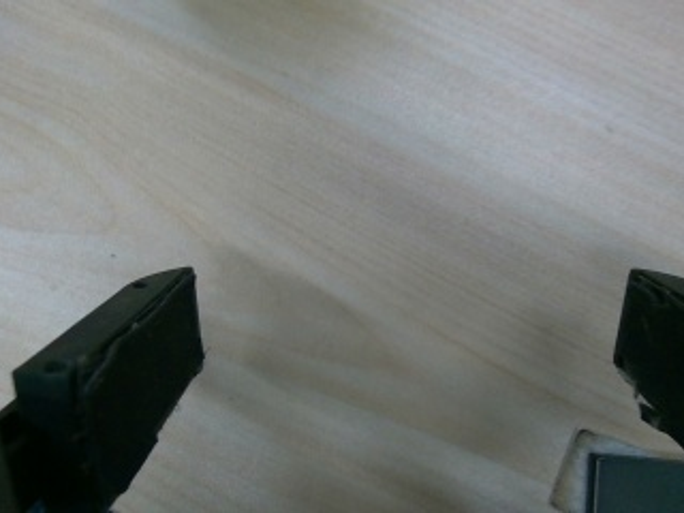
Question: How far from the camera would you say pixel column 178, row 411 is? In mm, please. Format: JSON
Answer: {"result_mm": 122}

Question: What's the depth of pixel column 437, row 65 in this frame? In mm, please. Format: JSON
Answer: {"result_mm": 122}

Question: Guess how far pixel column 400, row 464 is from the lens. In mm, please. Format: JSON
Answer: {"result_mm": 118}

Question: Depth estimate for pixel column 268, row 398, please. In mm, please. Format: JSON
Answer: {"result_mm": 121}

Question: how far apart pixel column 437, row 65 and pixel column 682, row 118
In mm, please. Format: JSON
Answer: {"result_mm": 66}

